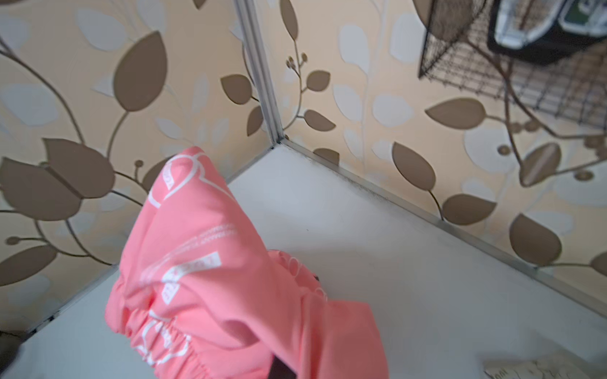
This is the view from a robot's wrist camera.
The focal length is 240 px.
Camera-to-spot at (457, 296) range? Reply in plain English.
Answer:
Depth: 398 mm.
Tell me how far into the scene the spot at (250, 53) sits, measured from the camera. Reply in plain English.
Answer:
That's 588 mm.
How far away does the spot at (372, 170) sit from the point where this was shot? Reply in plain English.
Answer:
The camera is 556 mm from the spot at (372, 170).
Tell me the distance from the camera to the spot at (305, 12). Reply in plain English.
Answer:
I'd say 454 mm.
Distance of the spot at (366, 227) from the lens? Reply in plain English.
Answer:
The spot at (366, 227) sits about 502 mm away.
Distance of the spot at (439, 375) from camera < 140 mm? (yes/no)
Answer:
No.
